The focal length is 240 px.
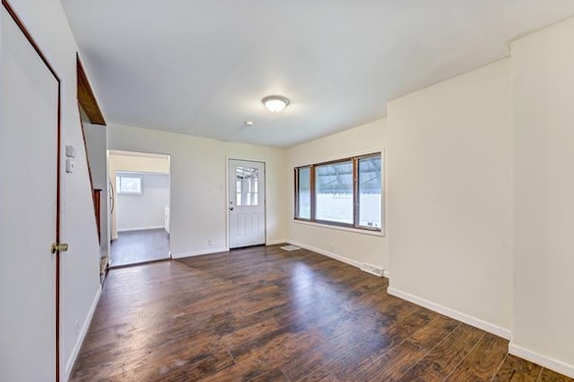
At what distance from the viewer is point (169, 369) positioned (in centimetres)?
167

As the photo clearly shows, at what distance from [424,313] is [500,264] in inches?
33.7

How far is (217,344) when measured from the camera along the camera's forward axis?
6.40 ft

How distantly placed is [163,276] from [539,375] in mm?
4059

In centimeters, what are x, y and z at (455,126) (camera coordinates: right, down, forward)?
(164, -63, 230)

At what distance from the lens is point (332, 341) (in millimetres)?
1965

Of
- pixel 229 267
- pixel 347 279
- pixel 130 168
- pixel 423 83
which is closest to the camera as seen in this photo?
pixel 423 83

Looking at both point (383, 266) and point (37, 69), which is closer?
point (37, 69)

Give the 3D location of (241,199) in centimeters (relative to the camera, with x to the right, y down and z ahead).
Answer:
(-102, 20, 544)

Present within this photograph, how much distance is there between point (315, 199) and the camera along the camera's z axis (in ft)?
16.9

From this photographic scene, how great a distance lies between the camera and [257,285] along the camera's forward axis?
10.5 feet

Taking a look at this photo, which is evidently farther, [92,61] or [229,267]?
[229,267]

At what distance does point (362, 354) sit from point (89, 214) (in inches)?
109

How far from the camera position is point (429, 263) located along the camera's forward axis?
8.24 ft

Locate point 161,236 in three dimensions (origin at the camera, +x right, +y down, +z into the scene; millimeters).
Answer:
(-3578, 1303, 7011)

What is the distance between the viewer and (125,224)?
8160 millimetres

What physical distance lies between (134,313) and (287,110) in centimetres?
293

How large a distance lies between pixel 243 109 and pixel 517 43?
2.76 meters

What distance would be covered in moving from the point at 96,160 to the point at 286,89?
318 centimetres

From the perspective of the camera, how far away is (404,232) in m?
2.75

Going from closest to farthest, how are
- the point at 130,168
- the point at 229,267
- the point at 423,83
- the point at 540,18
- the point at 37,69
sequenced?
1. the point at 37,69
2. the point at 540,18
3. the point at 423,83
4. the point at 229,267
5. the point at 130,168

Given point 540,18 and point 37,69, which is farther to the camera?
point 540,18

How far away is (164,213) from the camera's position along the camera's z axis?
29.1 ft
